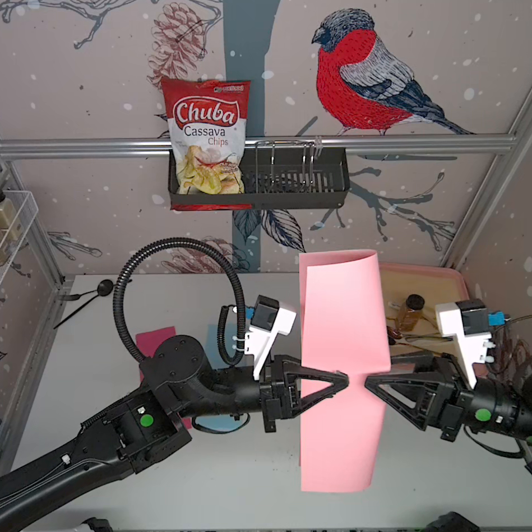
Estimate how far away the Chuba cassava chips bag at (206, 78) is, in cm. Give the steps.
Real size ≈ 18.8 cm
Edge pixels: (161, 77), (250, 80)
Size in the image = sqrt((250 - 161)^2 + (80 - 77)^2) = 89 px
Focal length ≈ 410 px
Depth = focal length * real size / size in the image = 410 * 18.8 / 89 = 86.6 cm
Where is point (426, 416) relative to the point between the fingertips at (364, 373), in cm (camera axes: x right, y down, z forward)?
5.2, 4.0, -4.9
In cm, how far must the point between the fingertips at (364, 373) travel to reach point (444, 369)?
8.6
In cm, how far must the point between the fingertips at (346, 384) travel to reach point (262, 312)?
13.8
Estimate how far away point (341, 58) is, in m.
0.847
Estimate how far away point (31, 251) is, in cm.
114.9
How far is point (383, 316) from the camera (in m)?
0.458
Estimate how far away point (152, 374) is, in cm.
43.2
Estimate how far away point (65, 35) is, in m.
0.807
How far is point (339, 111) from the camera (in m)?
0.932
